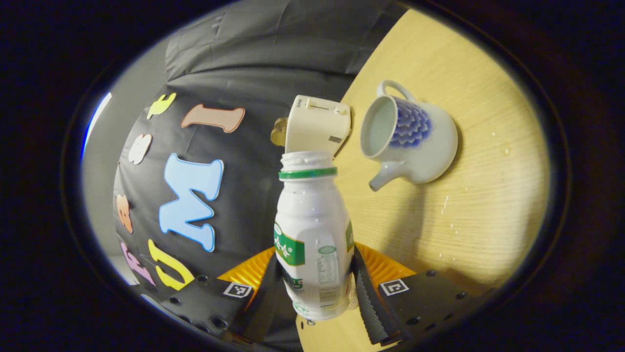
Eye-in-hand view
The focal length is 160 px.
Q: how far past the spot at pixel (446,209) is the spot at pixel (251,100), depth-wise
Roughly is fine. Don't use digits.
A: Five hundred twenty-three millimetres.
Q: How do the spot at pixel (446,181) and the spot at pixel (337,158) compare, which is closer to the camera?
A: The spot at pixel (446,181).
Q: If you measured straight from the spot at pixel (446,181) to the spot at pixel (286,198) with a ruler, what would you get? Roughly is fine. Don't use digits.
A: One hundred forty-one millimetres.
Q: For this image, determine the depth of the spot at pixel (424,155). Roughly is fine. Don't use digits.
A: One hundred three millimetres.
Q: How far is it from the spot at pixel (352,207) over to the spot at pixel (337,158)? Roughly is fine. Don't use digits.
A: Two hundred forty-two millimetres.
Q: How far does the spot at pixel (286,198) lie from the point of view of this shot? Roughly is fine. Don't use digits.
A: Ninety-eight millimetres.
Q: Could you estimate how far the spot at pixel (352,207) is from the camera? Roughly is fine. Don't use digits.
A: Three hundred fourteen millimetres.
